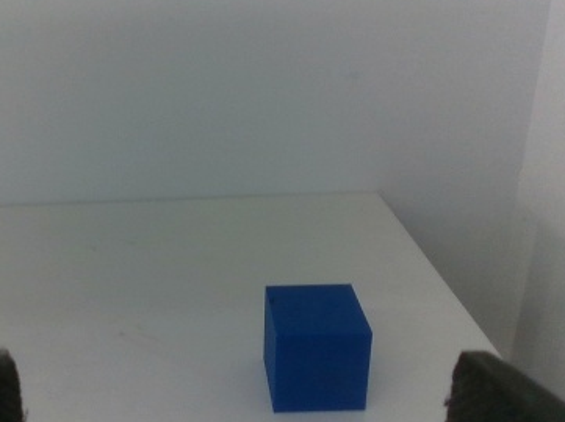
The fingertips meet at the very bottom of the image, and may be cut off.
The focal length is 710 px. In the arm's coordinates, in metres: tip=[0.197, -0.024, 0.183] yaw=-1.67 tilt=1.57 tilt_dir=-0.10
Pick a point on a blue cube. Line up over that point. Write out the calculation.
Blue cube: at (316, 349)
Going straight down, the gripper lands: below the picture
Error right in the picture ≈ 0.052 m
Error up in the picture ≈ 0.218 m
Picture right, in the arm's axes = (cos(yaw), sin(yaw)) = (cos(-1.67), sin(-1.67)) = (-0.099, -0.995)
Picture up, in the arm's axes = (-sin(yaw), cos(yaw)) = (0.995, -0.099)
Move = error right × picture right + error up × picture up = 0.052 × (-0.099, -0.995) + 0.218 × (0.995, -0.099) = (0.212, -0.073) m
Target = tip + move = (0.197, -0.024) + (0.212, -0.073) = (0.409, -0.097) m
Length of the move = √(0.212² + (-0.073)²) = 0.224 m
Lined up to begin with (within 0.02 m)? 0.224 ≥ 0.02, so no
